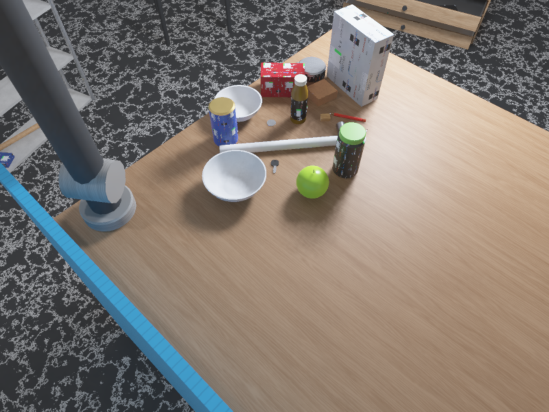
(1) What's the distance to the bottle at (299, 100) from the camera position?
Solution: about 112.3 cm
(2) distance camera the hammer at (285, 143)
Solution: about 111.7 cm
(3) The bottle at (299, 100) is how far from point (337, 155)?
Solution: about 20.0 cm
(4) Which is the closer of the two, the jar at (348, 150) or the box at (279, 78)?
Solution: the jar
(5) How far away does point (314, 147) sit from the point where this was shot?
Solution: about 114.2 cm
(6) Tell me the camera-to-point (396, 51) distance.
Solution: about 253.7 cm
